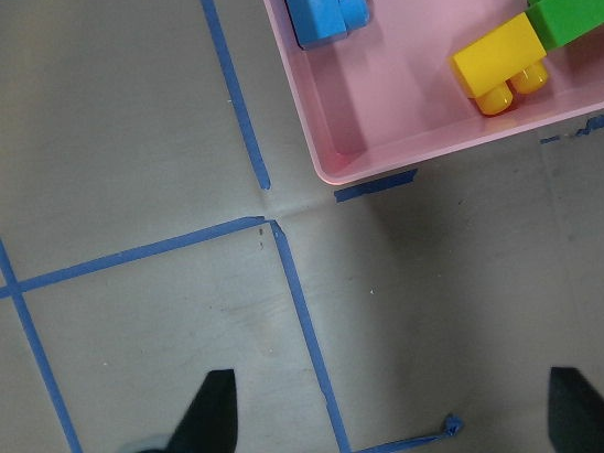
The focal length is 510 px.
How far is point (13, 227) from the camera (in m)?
0.444
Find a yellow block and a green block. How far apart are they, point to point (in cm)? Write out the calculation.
Yellow block: pixel (510, 51), depth: about 39.4 cm
Green block: pixel (571, 6), depth: about 38.9 cm
Gap in the image plane: about 5.6 cm
Depth gap = 39.4 - 38.9 = 0.5 cm
Total distance = sqrt(gap in the image plane^2 + depth gap^2) = sqrt(5.6^2 + 0.5^2) = 5.6 cm
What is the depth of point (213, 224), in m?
0.445
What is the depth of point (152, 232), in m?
0.446
